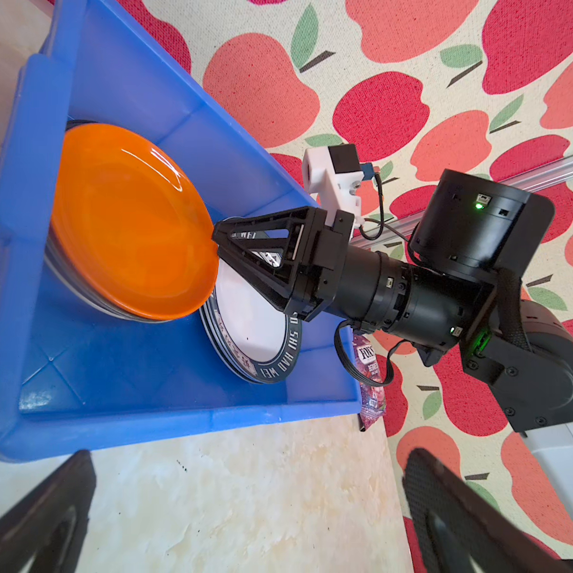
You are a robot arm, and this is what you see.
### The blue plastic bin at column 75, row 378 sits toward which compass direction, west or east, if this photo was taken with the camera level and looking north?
west

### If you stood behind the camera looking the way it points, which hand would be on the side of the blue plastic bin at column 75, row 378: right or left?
left

